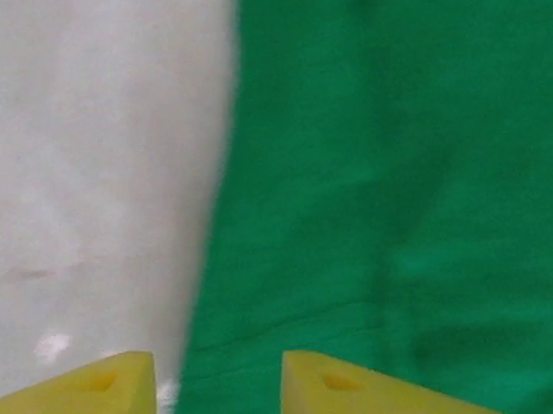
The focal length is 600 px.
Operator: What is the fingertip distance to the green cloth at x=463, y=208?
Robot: 7 centimetres
